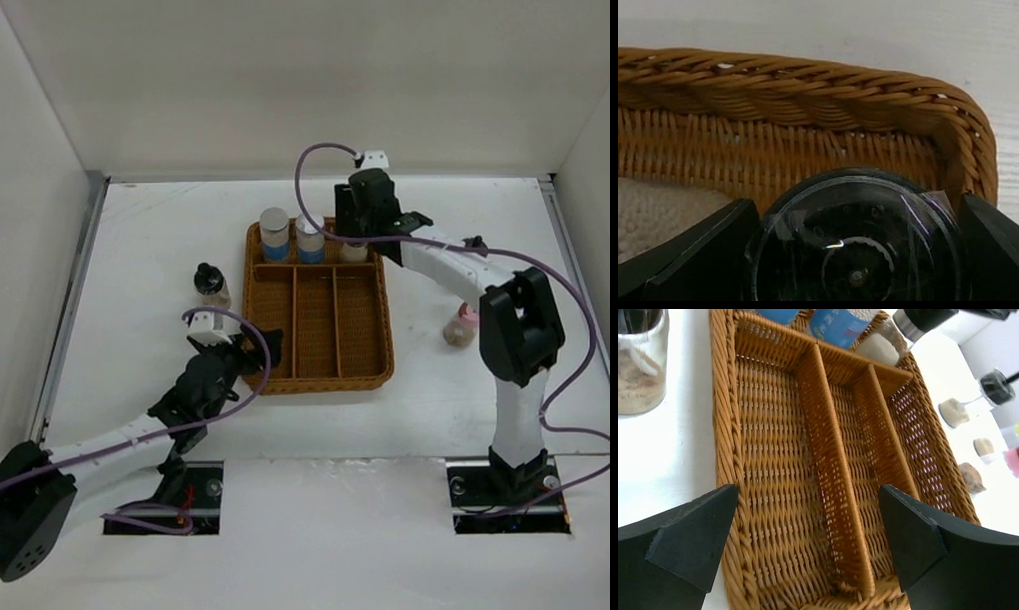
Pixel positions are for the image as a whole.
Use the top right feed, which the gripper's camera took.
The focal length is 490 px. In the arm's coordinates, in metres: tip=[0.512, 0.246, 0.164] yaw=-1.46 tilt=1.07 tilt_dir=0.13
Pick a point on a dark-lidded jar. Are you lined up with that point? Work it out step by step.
Dark-lidded jar: at (853, 291)
Going straight down, the gripper lands at: (857, 208)
Gap right in the image: about 0.000 m
Gap up in the image: about -0.023 m
Image right, in the arm's axes = (cos(yaw), sin(yaw)) = (cos(-1.46), sin(-1.46)) = (0.111, -0.994)
Image up, in the arm's axes = (-sin(yaw), cos(yaw)) = (0.994, 0.111)
Move = gap right * image right + gap up * image up = 0.000 * (0.111, -0.994) + (-0.023) * (0.994, 0.111) = (-0.023, -0.003) m
Target = tip + move = (0.512, 0.246) + (-0.023, -0.003) = (0.489, 0.243) m
Length of the move = sqrt((-0.023)^2 + (-0.003)^2) = 0.023 m
Lined up (within 0.02 m)? 0.023 >= 0.02, so no
